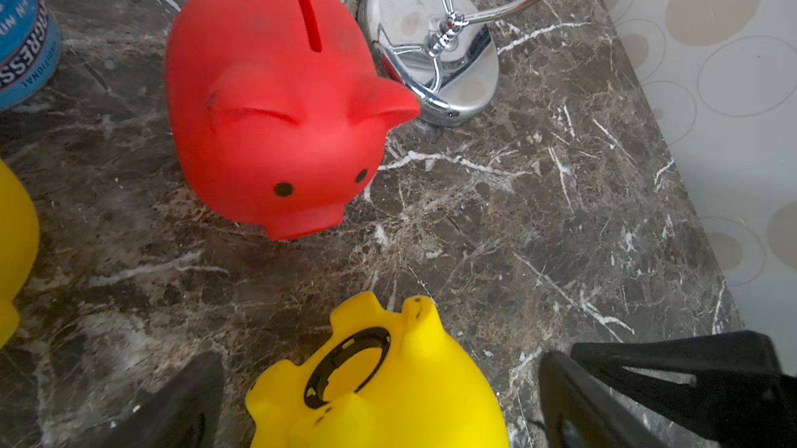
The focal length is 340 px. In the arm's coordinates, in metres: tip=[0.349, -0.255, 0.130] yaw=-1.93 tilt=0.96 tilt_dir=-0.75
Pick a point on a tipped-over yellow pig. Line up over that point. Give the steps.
Tipped-over yellow pig: pixel (387, 432)
Going straight down, the gripper lands at: (279, 349)
Offset right in the image: about 0.017 m
Offset up in the image: about -0.020 m
Image right, in the arm's axes = (cos(yaw), sin(yaw)) = (cos(-1.93), sin(-1.93)) = (-0.352, -0.936)
Image up, in the arm's axes = (-sin(yaw), cos(yaw)) = (0.936, -0.352)
Move = offset right * image right + offset up * image up = 0.017 * (-0.352, -0.936) + (-0.020) * (0.936, -0.352) = (-0.025, -0.009) m
Target = tip + move = (0.349, -0.255) + (-0.025, -0.009) = (0.324, -0.264) m
Distance to move = sqrt((-0.025)^2 + (-0.009)^2) = 0.027 m
Lined up before moving (within 0.02 m)? 0.027 >= 0.02, so no
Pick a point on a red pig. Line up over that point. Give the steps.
Red pig: pixel (275, 96)
Going straight down, the gripper lands at: (279, 349)
Offset right in the image: about -0.036 m
Offset up in the image: about 0.077 m
Image right, in the arm's axes = (cos(yaw), sin(yaw)) = (cos(-1.93), sin(-1.93)) = (-0.352, -0.936)
Image up, in the arm's axes = (-sin(yaw), cos(yaw)) = (0.936, -0.352)
Move = offset right * image right + offset up * image up = -0.036 * (-0.352, -0.936) + 0.077 * (0.936, -0.352) = (0.085, 0.007) m
Target = tip + move = (0.349, -0.255) + (0.085, 0.007) = (0.434, -0.248) m
Distance to move = sqrt(0.085^2 + 0.007^2) = 0.085 m
Lined up before moving (within 0.02 m)? 0.085 >= 0.02, so no
